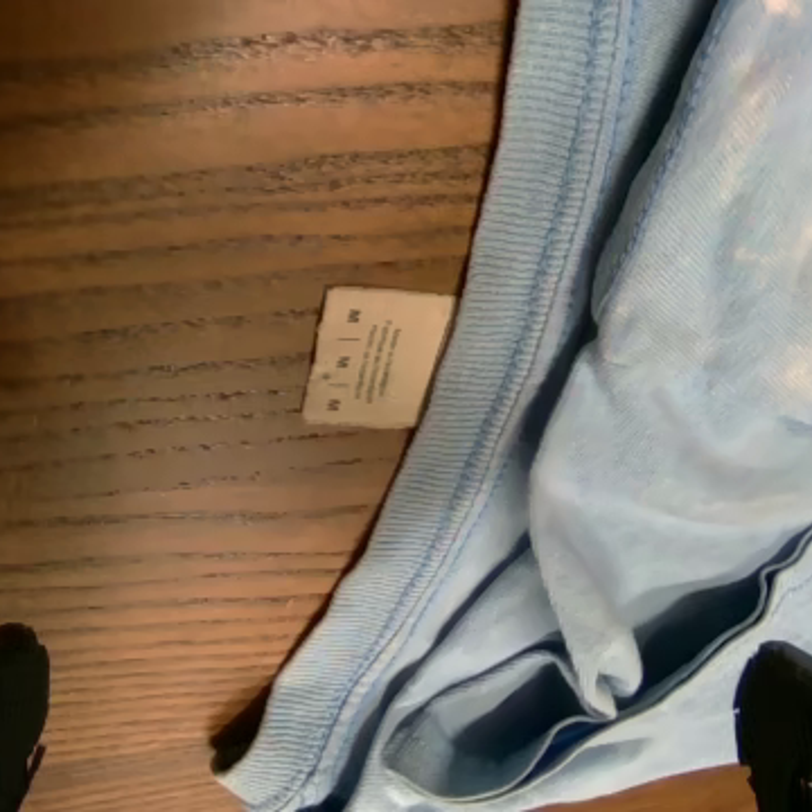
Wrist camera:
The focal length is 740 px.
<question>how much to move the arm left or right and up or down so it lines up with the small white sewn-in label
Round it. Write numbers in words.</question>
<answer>zero inches left; one inch up</answer>
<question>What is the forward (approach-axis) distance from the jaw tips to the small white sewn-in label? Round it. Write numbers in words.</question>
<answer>two inches</answer>
